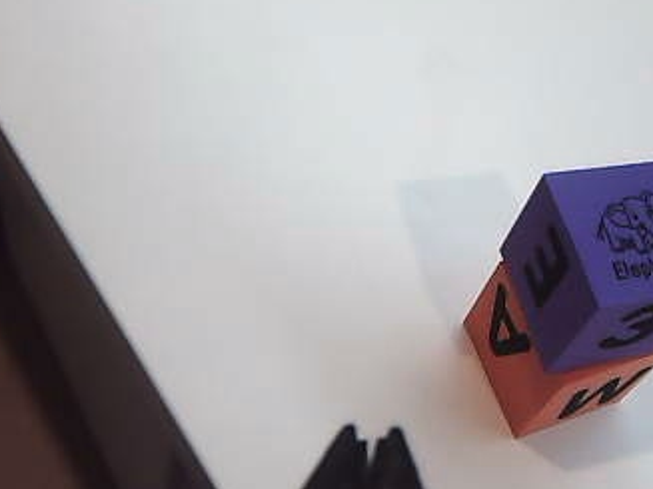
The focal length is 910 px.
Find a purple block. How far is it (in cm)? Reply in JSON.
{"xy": [610, 250], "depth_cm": 28.5}
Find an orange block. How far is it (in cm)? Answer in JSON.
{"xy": [538, 400], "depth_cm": 31.9}
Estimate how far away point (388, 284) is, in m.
0.37
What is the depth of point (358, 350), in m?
0.35
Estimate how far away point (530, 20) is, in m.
0.49
